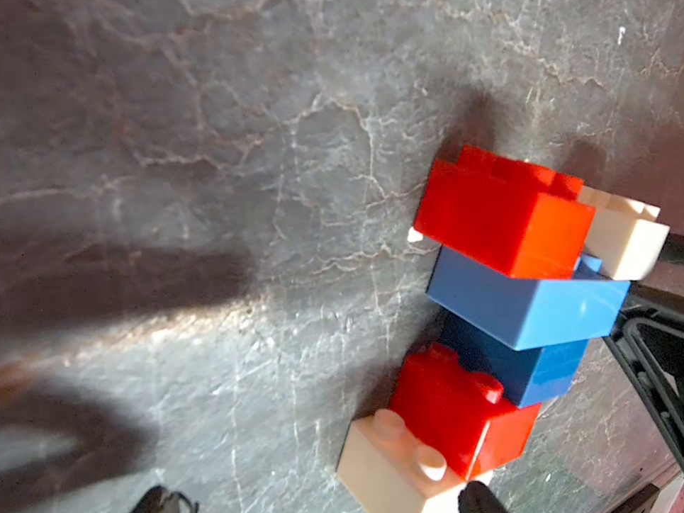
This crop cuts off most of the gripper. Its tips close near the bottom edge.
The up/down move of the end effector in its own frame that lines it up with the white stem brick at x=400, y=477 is 26 mm down.
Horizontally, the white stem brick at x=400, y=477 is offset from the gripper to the right.
